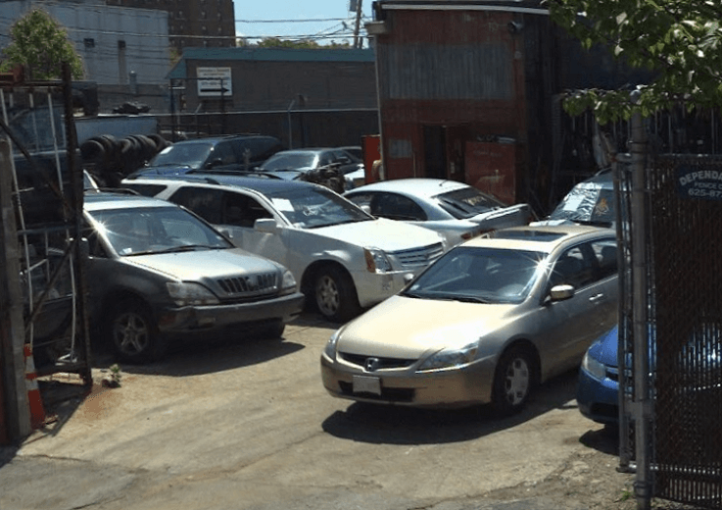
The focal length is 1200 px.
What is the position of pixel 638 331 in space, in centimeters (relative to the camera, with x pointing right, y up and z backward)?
(161, -45, -696)

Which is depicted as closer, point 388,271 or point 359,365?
point 359,365

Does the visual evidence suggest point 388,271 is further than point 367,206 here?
No

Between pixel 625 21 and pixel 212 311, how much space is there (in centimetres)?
700

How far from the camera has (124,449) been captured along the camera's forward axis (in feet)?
32.6

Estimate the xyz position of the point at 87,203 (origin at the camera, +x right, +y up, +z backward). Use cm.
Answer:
(-315, 59, -1382)

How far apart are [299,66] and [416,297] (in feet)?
137

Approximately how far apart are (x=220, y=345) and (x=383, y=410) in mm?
3482

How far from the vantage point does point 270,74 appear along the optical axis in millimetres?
51875

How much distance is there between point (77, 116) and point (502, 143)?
15599 millimetres

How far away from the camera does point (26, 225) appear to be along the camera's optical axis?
11141 mm

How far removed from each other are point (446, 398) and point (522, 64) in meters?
13.1

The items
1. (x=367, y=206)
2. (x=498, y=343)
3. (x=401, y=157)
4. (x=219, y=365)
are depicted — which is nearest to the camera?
(x=498, y=343)

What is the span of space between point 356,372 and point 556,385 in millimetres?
2148

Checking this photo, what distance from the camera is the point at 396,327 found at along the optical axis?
10195 millimetres

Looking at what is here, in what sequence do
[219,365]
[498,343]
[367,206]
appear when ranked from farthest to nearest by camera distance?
[367,206]
[219,365]
[498,343]

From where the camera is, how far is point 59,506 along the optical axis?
8.67 m

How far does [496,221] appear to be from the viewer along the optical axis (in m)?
16.1

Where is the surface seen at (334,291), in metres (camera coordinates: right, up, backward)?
(-0.32, -0.44, -14.48)

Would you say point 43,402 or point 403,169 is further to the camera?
point 403,169

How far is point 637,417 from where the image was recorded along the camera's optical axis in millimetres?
6996

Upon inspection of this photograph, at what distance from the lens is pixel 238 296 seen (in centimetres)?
1273

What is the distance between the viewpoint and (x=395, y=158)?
930 inches
